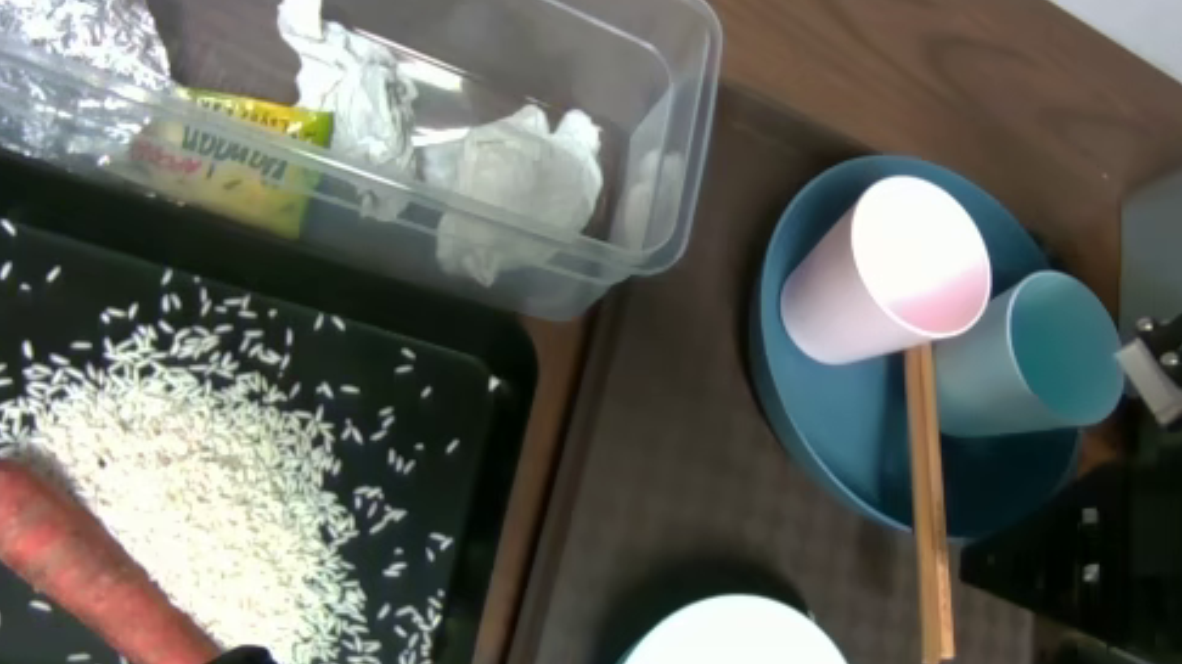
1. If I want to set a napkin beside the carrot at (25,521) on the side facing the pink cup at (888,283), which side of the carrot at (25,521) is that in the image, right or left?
right
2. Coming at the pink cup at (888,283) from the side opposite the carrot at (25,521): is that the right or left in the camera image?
right
